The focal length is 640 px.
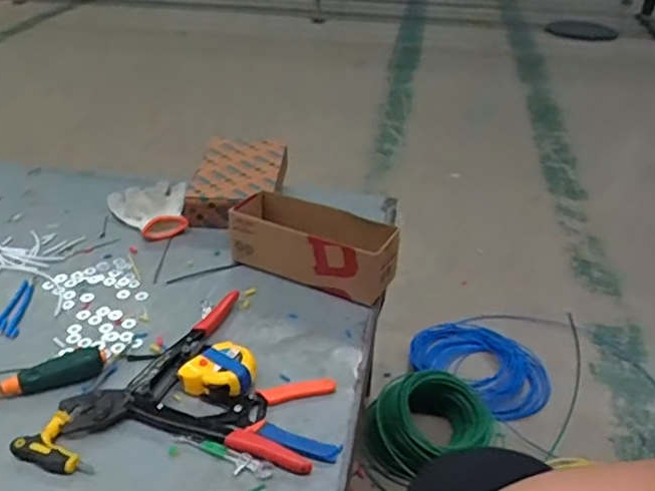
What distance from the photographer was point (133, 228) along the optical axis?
39.30 inches

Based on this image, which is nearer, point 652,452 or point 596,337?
point 652,452

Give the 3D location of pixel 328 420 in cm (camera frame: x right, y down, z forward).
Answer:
(0.1, 18.7, 68.0)

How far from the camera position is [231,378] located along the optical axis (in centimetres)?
68.4

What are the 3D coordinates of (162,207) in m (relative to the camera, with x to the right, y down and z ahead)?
(-0.269, -0.061, 1.033)

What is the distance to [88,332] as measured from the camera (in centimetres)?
79.7

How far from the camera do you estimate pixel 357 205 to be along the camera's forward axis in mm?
1094

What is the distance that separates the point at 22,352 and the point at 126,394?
6.86 inches

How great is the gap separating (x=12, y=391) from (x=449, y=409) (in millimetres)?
840

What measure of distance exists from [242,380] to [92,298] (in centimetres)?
28.7

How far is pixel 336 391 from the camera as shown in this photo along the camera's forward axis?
2.356ft

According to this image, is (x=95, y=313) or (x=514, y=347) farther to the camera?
(x=514, y=347)

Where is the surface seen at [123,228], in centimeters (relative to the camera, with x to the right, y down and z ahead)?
(-32.3, -2.6, 100.3)

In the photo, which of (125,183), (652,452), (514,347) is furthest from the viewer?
(514,347)

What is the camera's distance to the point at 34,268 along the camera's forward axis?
91.0 cm

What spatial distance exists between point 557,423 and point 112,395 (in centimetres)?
92.3

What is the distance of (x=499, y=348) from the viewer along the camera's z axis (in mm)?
1466

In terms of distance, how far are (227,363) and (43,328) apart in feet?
0.898

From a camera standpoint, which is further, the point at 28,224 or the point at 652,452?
the point at 652,452

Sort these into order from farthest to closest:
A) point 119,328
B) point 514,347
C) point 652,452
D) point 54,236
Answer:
1. point 514,347
2. point 652,452
3. point 54,236
4. point 119,328

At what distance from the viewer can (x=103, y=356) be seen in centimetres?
76.1

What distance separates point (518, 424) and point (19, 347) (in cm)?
91.1

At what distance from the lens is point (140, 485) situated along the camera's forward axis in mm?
610
